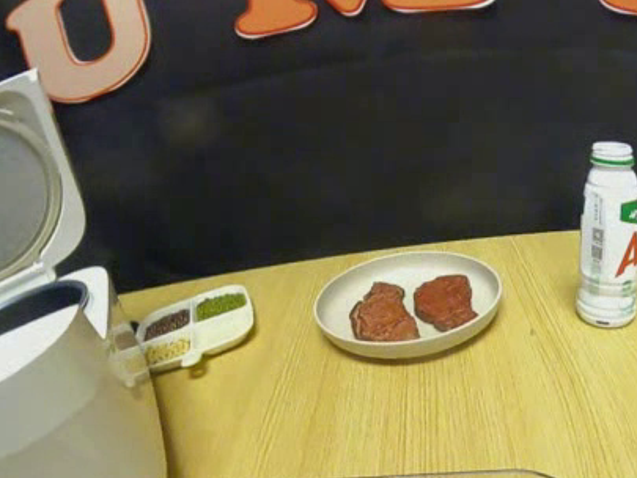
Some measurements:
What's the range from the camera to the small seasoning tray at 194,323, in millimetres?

658mm

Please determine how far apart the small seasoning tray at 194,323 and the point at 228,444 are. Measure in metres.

0.273m

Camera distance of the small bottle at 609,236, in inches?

15.8in

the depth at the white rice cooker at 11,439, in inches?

9.6in

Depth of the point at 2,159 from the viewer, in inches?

18.2in

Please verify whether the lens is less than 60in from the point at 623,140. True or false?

true

